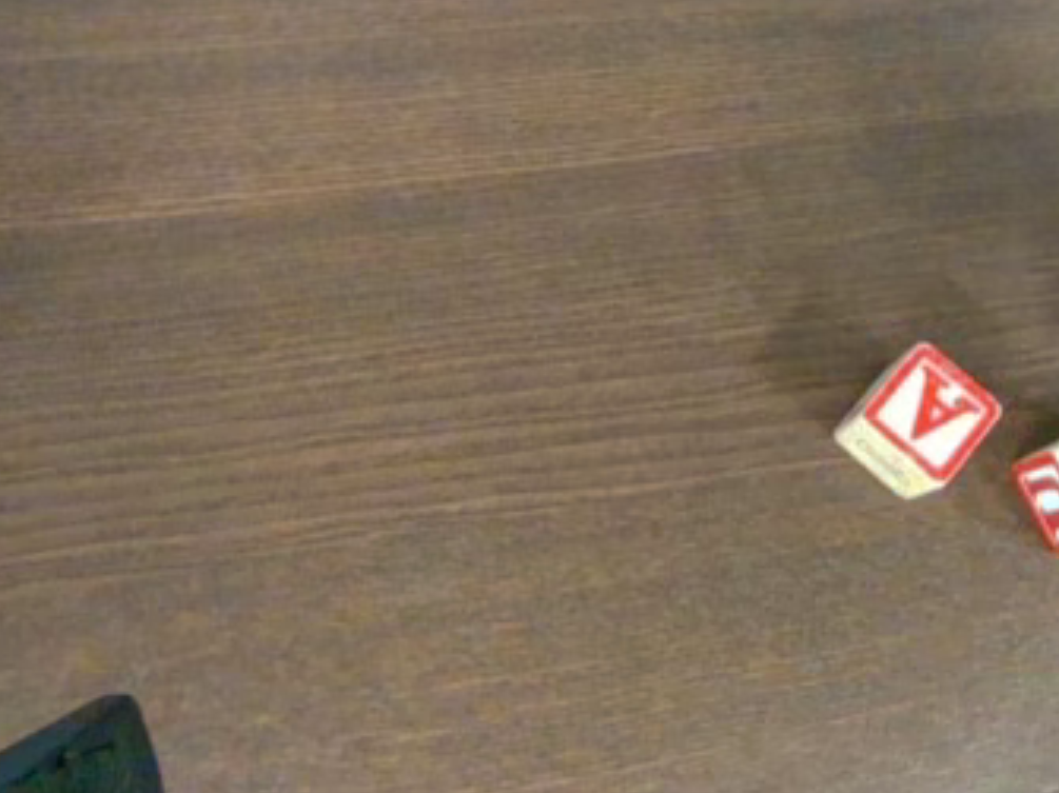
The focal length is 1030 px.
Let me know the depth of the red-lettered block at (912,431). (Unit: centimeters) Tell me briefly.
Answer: The camera is 27.9 cm from the red-lettered block at (912,431).
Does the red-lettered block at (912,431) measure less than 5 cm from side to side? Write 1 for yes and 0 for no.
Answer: 1
